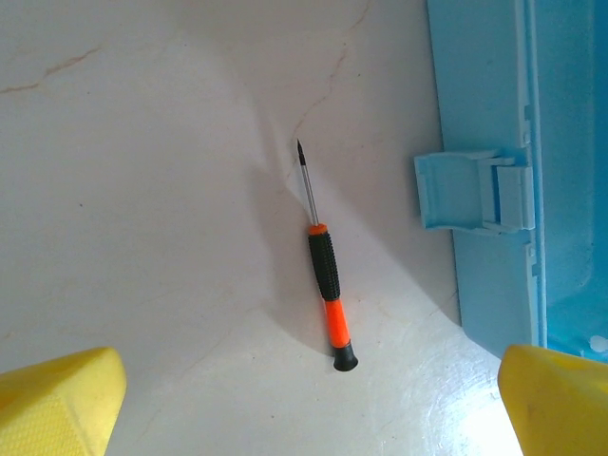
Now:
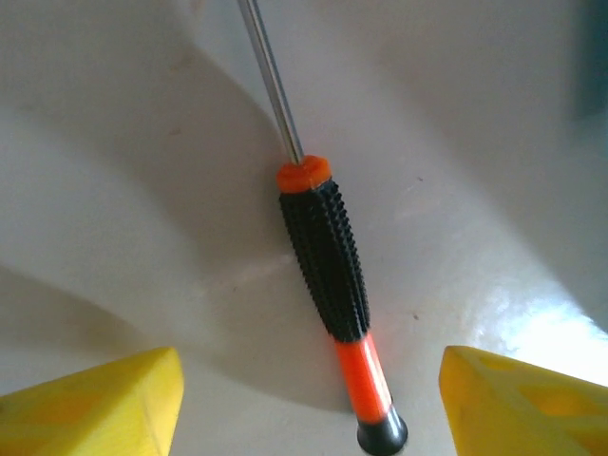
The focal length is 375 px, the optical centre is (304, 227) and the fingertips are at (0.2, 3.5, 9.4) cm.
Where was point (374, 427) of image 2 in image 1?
[341, 349]
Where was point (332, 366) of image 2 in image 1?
[322, 321]
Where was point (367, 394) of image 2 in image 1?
[338, 330]
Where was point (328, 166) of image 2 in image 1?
[326, 227]
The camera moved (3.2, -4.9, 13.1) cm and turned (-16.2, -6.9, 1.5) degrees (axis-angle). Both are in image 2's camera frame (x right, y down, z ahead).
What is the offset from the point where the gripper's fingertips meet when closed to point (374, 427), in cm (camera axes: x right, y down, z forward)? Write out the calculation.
Same point in image 1: (341, 349)
Lens distortion: small
Corrected for the turn = (341, 349) rotated by (16.2, 6.9, -1.5) degrees = (386, 238)
Disparity in y = 238 - 427 = -189 px
Pixels from centre = 238 - 227 = 11 px
Depth = (focal length * move down - pixels from centre * move ahead) / disparity = (375 * (-4.9) - 11 * 13.1) / (-189) = (-1837.5 - 144.1) / (-189) = -1981.6 / (-189) = 10.5 cm
Right of the camera = (x - centre x) * depth / focal length = (374 - 304) * 10.5 / 375 = 2.0 cm
Down from the camera = (y - centre y) * depth / focal length = (427 - 227) * 10.5 / 375 = 5.6 cm
From the fingertips = (right, down, depth) - fingertips = (2.0, 5.6, 10.5) - (0.2, 3.5, 9.4) = (1.8, 2.1, 1.1) cm
Between the fingers? no
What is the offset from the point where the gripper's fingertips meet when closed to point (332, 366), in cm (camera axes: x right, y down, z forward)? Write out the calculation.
Same point in image 1: (322, 321)
Lens distortion: small
Corrected for the turn = (322, 321) rotated by (16.2, 6.9, -1.5) degrees = (368, 212)
Disparity in y = 212 - 366 = -154 px
Pixels from centre = 212 - 227 = -15 px
Depth = (focal length * move down - pixels from centre * move ahead) / disparity = (375 * (-4.9) - (-15) * 13.1) / (-154) = (-1837.5 - (-196.5)) / (-154) = -1641 / (-154) = 10.7 cm
Right of the camera = (x - centre x) * depth / focal length = (332 - 304) * 10.7 / 375 = 0.8 cm
Down from the camera = (y - centre y) * depth / focal length = (366 - 227) * 10.7 / 375 = 4.0 cm
From the fingertips = (right, down, depth) - fingertips = (0.8, 4.0, 10.7) - (0.2, 3.5, 9.4) = (0.6, 0.5, 1.3) cm
Between the fingers? maybe
